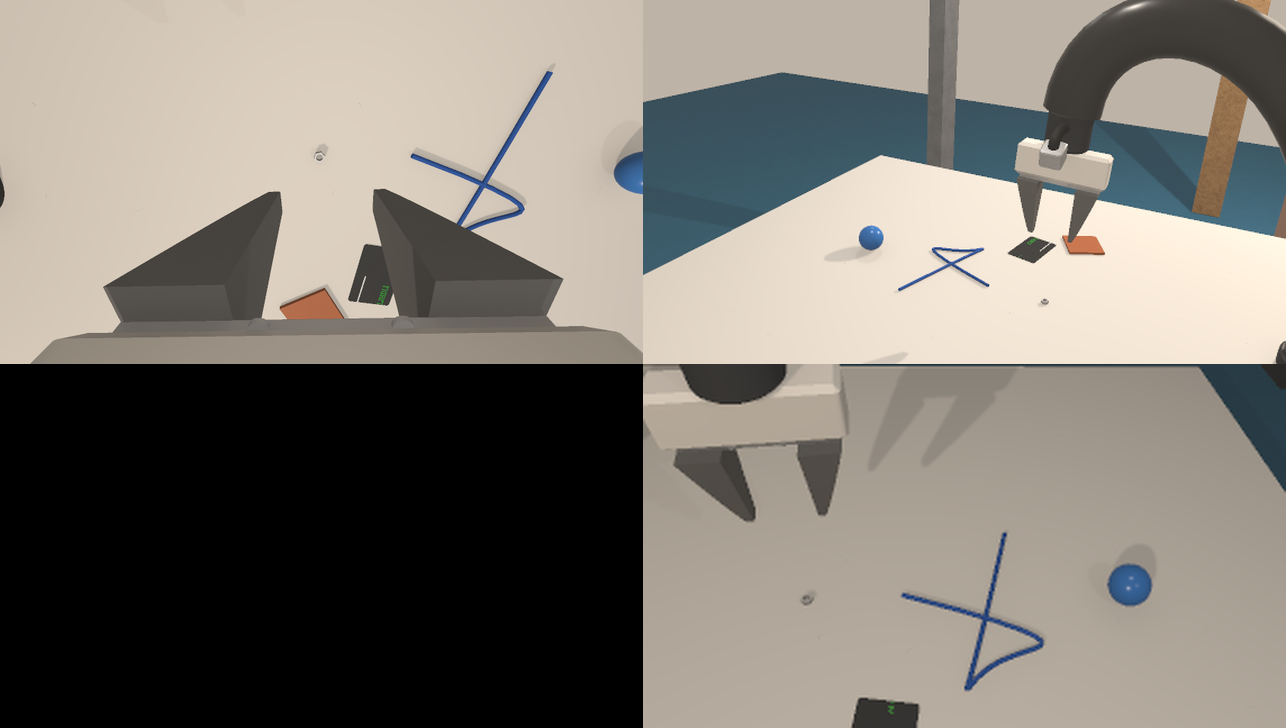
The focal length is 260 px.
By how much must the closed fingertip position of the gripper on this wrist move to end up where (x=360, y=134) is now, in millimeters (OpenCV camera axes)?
(35, -57, 104)

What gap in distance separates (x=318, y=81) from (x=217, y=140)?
0.11m

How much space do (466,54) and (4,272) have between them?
1.763 ft

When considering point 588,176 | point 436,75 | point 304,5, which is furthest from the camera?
point 588,176

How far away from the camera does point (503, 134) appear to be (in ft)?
0.83

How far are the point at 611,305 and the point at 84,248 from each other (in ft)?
2.17

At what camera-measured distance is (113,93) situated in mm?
227

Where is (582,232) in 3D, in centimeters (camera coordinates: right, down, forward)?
(30.5, 6.0, 30.0)

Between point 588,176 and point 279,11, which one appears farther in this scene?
point 588,176

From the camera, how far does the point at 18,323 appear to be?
31.9 cm

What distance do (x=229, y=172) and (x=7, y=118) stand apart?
0.653ft

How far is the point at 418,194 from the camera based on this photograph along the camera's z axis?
0.27 meters

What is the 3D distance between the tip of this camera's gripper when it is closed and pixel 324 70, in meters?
0.14

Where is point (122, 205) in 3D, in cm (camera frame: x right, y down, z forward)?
(-20.6, 2.4, 26.6)

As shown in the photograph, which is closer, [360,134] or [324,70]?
[324,70]

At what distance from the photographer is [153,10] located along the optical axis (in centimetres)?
20.6

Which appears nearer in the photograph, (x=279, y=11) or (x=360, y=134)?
(x=279, y=11)

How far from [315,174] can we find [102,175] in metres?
0.21

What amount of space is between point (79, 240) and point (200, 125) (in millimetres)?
193

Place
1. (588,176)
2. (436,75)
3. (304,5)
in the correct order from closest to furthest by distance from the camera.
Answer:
(304,5)
(436,75)
(588,176)

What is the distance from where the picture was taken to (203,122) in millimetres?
239

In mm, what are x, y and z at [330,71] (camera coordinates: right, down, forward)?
(8, -98, 227)

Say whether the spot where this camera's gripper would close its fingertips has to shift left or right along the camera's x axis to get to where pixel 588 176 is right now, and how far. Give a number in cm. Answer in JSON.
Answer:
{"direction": "right", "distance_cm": 28.2}

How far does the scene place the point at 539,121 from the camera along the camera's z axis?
0.821 ft

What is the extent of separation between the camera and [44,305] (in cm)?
31.0

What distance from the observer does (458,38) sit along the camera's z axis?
0.22 meters
